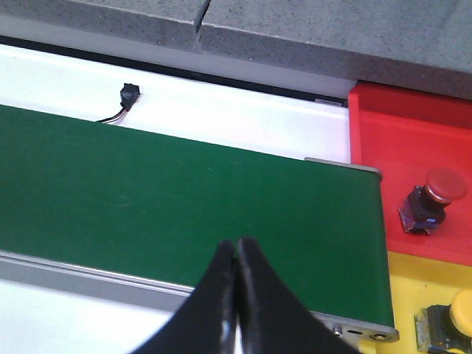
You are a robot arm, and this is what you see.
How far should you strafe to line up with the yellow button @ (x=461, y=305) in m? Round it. Right by 0.17m
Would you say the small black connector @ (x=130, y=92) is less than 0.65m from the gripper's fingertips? Yep
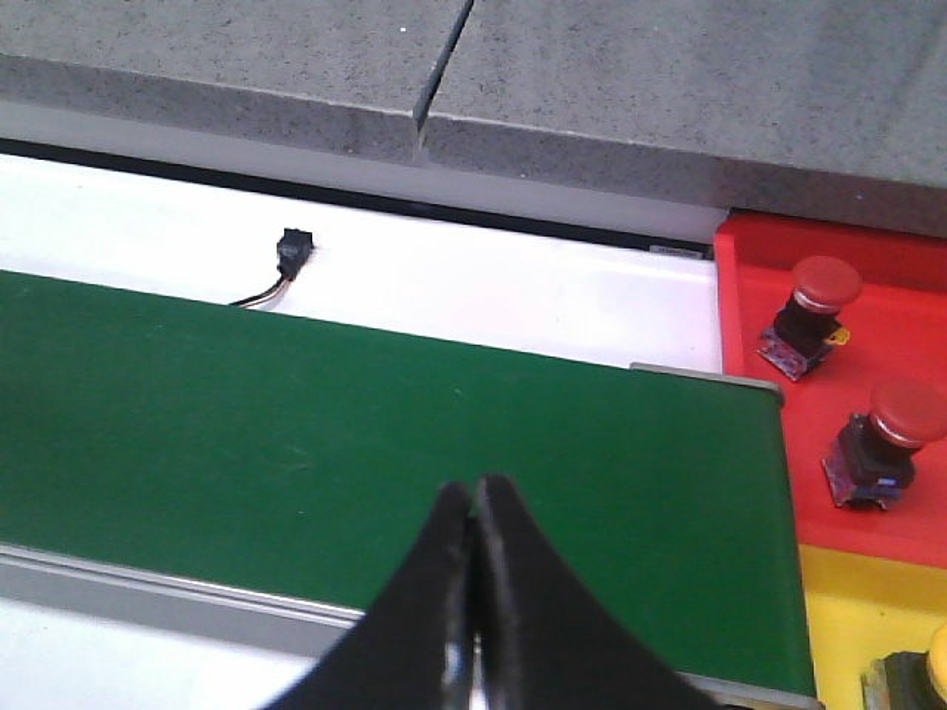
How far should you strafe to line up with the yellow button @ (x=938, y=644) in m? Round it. Right by 0.18m
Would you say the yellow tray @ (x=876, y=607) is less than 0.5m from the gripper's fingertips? Yep
